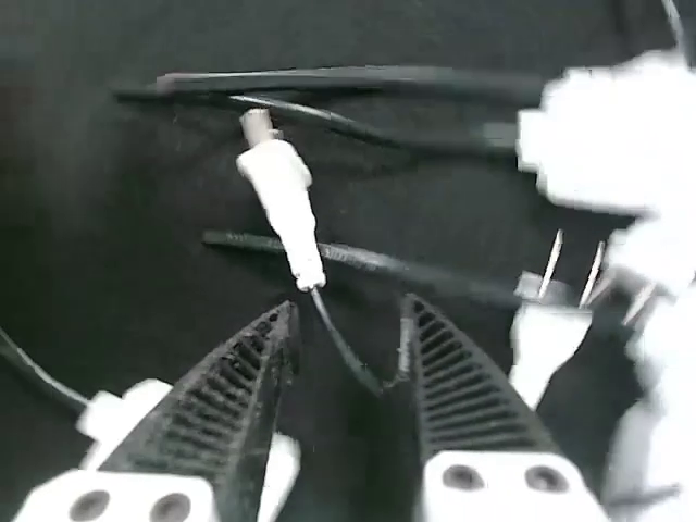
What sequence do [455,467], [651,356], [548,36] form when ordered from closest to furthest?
[455,467] → [651,356] → [548,36]

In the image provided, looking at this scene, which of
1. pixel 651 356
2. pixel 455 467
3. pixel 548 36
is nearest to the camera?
pixel 455 467

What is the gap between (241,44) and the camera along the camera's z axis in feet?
0.532

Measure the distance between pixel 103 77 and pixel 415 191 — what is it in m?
0.107

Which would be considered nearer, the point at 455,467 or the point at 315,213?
the point at 455,467

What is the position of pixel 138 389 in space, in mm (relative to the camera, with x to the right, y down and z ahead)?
(-61, 41, 148)

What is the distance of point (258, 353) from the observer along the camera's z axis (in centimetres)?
11.0

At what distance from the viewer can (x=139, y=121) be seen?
0.159 meters

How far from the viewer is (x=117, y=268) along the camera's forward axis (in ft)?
0.504

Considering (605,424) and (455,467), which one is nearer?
(455,467)

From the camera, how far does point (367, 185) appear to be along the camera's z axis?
159 millimetres

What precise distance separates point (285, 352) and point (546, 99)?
0.384ft

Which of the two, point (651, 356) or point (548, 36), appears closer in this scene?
point (651, 356)

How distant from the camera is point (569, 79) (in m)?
0.163

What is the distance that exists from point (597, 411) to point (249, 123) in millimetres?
141

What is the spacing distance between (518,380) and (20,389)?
0.497ft

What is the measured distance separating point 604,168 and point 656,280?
1.45 inches

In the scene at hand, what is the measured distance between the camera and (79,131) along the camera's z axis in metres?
0.158

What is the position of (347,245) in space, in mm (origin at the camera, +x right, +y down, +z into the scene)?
(2, -3, 156)

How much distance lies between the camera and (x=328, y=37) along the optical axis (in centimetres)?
16.3

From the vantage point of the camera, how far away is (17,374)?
0.490 ft

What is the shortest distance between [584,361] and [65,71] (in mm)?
190

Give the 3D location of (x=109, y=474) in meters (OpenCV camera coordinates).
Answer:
(-0.036, 0.034, 0.076)
